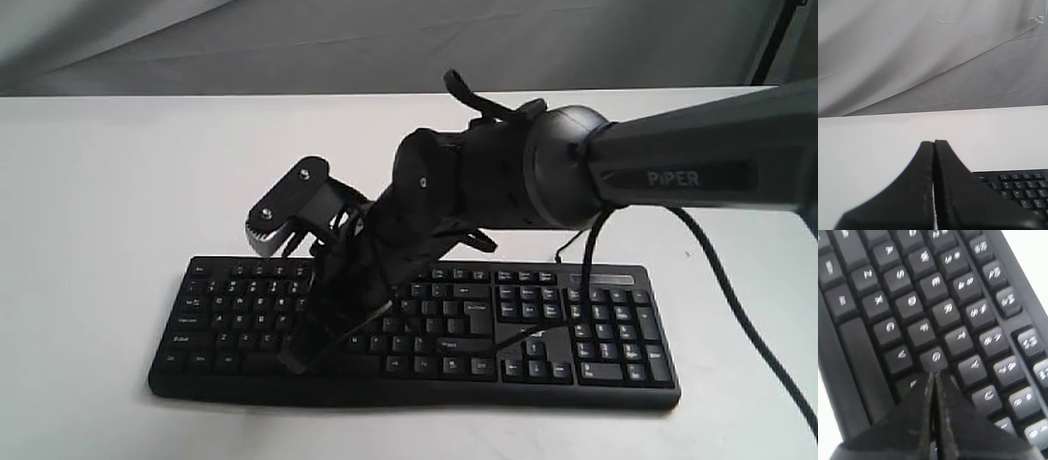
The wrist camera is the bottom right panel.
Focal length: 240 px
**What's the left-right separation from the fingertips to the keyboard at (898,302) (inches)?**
0.9 inches to the left.

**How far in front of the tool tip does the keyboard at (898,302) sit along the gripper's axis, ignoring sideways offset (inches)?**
1.8 inches.

